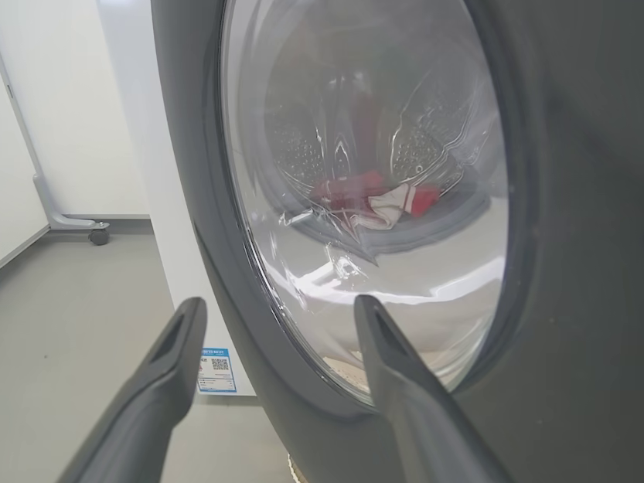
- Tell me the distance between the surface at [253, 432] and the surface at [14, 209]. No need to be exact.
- Straight line: 942 millimetres.
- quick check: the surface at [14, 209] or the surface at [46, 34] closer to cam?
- the surface at [46, 34]
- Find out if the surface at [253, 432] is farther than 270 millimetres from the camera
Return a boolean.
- True
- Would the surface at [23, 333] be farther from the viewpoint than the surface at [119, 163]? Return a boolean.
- False
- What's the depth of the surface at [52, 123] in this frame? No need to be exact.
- Estimated at 929 millimetres.
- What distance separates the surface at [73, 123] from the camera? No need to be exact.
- The depth is 932 millimetres.
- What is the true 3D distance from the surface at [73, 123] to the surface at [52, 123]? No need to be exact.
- 59 millimetres
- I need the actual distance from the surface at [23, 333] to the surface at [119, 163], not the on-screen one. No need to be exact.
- Around 494 millimetres, point to point.
